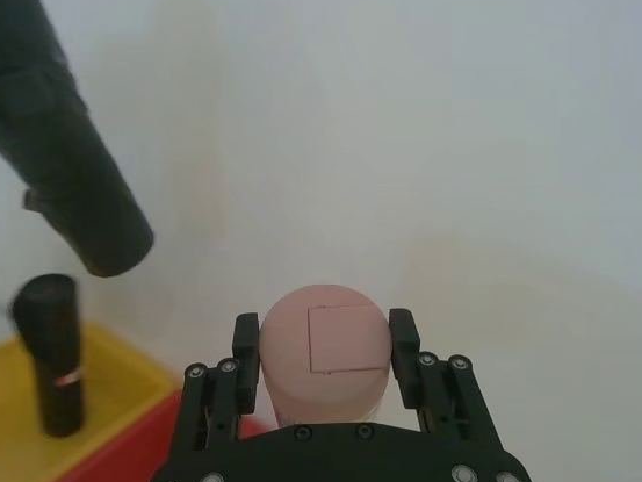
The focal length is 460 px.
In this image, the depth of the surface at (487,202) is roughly 268 millimeters.
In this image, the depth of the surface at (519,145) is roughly 249 millimeters.
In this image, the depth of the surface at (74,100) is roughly 210 millimeters.
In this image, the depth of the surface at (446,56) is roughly 253 millimeters.
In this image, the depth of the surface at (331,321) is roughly 169 millimeters.
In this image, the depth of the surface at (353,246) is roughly 324 millimeters.
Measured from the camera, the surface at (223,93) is 336 millimeters away.
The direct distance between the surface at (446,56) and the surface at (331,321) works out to 170 millimeters.
